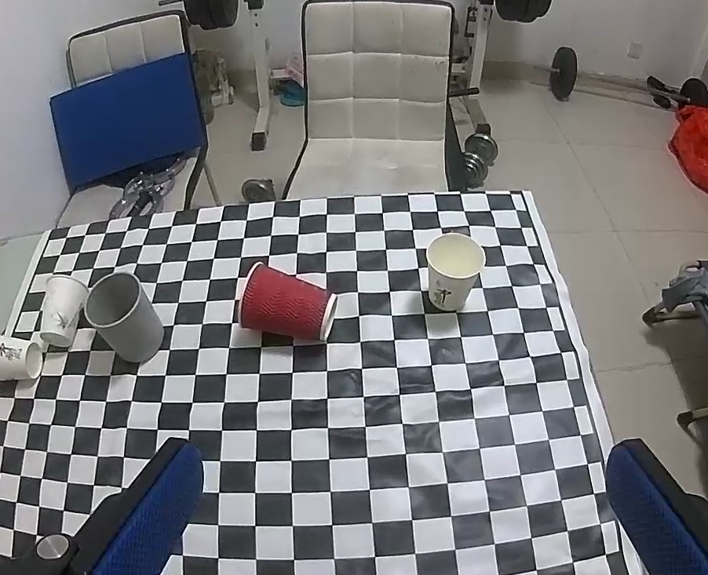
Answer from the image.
pixel [664, 357]-pixel [209, 468] closer to camera	Pixel [209, 468]
pixel [258, 514] distance from lens	51.7 centimetres
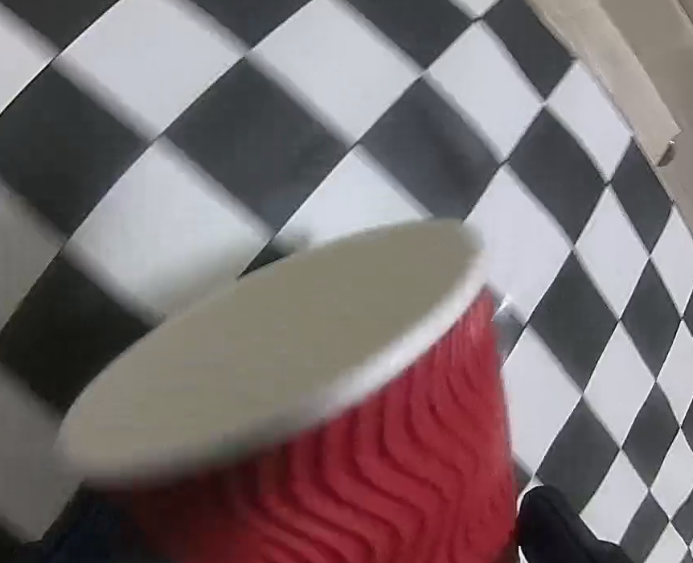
pixel [418, 134]-pixel [535, 552] closer to camera	Pixel [535, 552]
pixel [98, 25] distance from lens	12.0 centimetres
